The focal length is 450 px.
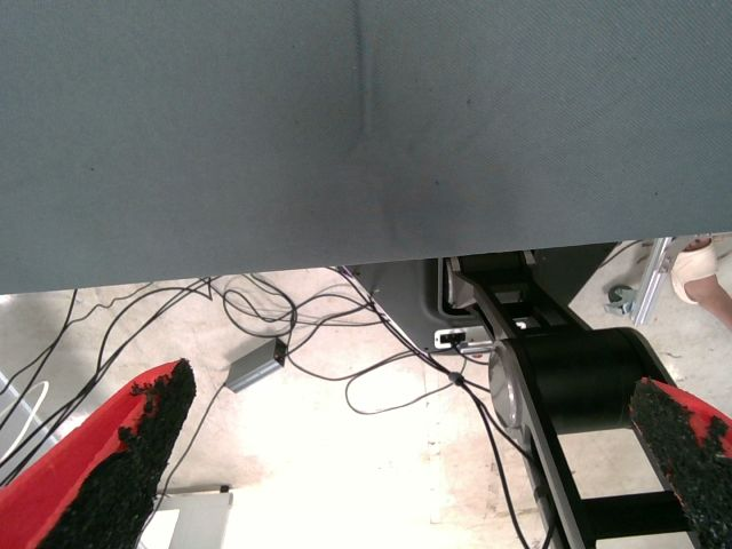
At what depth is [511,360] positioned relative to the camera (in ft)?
1.686

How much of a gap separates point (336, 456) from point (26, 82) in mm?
1712

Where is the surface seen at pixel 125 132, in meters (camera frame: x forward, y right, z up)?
(0.187, -0.106, 0.063)

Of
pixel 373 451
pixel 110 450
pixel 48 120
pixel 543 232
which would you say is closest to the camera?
pixel 110 450

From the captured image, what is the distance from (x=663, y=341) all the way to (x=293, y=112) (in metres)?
1.600

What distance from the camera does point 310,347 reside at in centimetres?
138.7

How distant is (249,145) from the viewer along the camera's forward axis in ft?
0.637

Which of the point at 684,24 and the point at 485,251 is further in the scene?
the point at 485,251

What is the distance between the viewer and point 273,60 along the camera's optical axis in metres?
0.176

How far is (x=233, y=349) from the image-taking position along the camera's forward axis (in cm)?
138.3

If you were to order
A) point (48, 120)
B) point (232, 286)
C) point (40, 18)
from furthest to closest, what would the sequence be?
point (232, 286) → point (48, 120) → point (40, 18)

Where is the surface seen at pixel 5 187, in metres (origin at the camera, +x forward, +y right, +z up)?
(0.198, -0.166, 0.041)

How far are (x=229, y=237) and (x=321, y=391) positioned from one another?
1.346m

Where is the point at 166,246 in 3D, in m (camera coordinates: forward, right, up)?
(0.220, -0.103, 0.016)

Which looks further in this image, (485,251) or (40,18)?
(485,251)

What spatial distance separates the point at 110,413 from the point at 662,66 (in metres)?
0.230

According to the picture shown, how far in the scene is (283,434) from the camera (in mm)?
1620

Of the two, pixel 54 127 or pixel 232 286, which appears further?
pixel 232 286

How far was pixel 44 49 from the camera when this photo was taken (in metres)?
0.169

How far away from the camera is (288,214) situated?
0.215 metres

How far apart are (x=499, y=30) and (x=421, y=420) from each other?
5.110 feet

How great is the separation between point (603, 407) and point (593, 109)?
0.405 m

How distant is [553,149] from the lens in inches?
8.03
